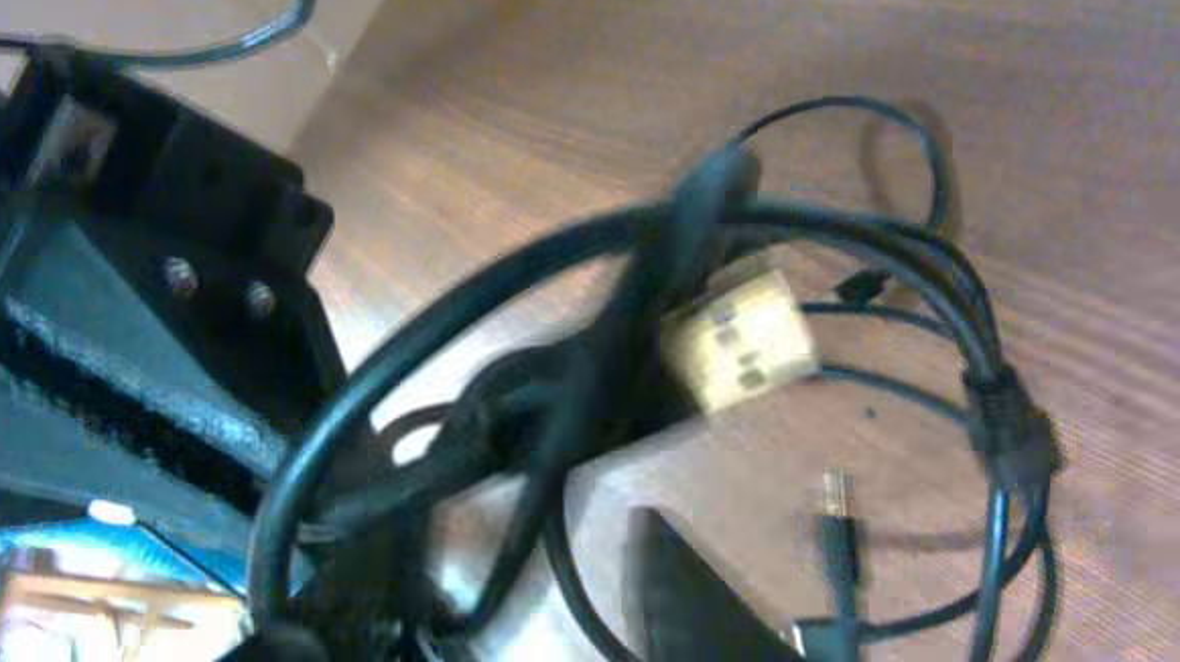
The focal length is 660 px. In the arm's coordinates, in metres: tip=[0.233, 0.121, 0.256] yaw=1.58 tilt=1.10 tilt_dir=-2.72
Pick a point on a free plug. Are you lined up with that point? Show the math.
Free plug: pixel (831, 496)
Spot straight below the gripper: (921, 628)
Gap right in the image ≈ -0.024 m
Gap up in the image ≈ 0.058 m
Image right, in the arm's axes = (cos(yaw), sin(yaw)) = (cos(1.58), sin(1.58)) = (-0.009, 1.000)
Image up, in the arm's axes = (-sin(yaw), cos(yaw)) = (-1.000, -0.009)
Move = gap right × image right + gap up × image up = -0.024 × (-0.009, 1.000) + 0.058 × (-1.000, -0.009) = (-0.058, -0.025) m
Goal = tip + move = (0.233, 0.121) + (-0.058, -0.025) = (0.175, 0.096) m
Length of the move = √((-0.058)² + (-0.025)²) = 0.063 m
Lined up (within 0.02 m)? 0.063 ≥ 0.02, so no
